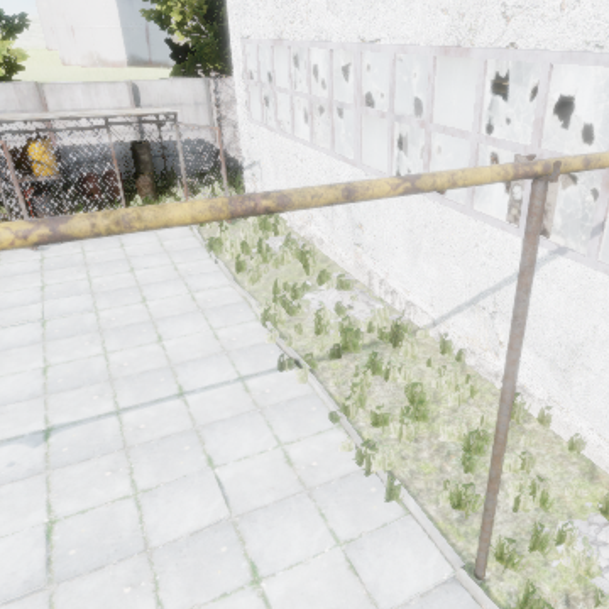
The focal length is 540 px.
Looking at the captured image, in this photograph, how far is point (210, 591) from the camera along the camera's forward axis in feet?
19.5

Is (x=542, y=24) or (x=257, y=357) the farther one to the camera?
(x=257, y=357)

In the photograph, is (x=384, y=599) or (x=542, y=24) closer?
(x=384, y=599)

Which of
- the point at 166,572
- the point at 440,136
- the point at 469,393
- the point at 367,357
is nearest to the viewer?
the point at 166,572

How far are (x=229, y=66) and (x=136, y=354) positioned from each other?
1847 centimetres

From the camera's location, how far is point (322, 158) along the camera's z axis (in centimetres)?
1386

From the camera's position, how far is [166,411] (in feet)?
29.4

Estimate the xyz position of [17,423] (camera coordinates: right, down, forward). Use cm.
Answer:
(-432, 185, 890)

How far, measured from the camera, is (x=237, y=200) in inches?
119

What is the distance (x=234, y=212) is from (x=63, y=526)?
18.7 ft

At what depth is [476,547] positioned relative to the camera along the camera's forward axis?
20.0 ft

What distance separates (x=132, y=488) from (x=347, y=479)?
2.85m

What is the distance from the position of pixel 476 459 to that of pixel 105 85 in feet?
64.3

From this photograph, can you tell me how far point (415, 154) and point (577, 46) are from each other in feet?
42.2

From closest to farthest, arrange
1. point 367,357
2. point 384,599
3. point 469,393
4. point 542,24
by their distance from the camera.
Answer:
point 384,599
point 542,24
point 469,393
point 367,357

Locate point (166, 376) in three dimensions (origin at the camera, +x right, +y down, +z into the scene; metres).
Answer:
(-2.35, 1.29, 9.89)

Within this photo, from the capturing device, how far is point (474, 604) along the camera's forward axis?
547 centimetres

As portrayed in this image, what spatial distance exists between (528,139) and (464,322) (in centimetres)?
727

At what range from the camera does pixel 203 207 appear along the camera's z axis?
117 inches

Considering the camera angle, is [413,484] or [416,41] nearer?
[413,484]

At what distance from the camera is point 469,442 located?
7415mm

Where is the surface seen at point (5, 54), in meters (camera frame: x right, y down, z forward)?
(-10.25, -8.69, 20.87)

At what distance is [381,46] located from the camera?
407 inches
